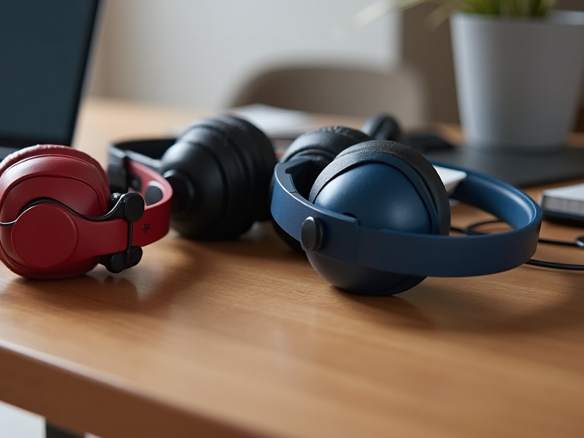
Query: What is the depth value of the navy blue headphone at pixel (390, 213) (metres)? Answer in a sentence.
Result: The navy blue headphone at pixel (390, 213) sits 0.709 m from the camera.
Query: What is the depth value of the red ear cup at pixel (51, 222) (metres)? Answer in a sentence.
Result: The red ear cup at pixel (51, 222) sits 0.748 m from the camera.
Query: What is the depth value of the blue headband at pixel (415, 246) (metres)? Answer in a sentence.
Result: The blue headband at pixel (415, 246) sits 0.695 m from the camera.
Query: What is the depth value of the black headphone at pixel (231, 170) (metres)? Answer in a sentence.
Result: The black headphone at pixel (231, 170) sits 0.848 m from the camera.
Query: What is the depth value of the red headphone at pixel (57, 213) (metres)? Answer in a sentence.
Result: The red headphone at pixel (57, 213) sits 0.748 m from the camera.
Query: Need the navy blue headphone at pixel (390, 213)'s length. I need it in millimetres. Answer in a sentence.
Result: The estimated length of the navy blue headphone at pixel (390, 213) is 164 mm.
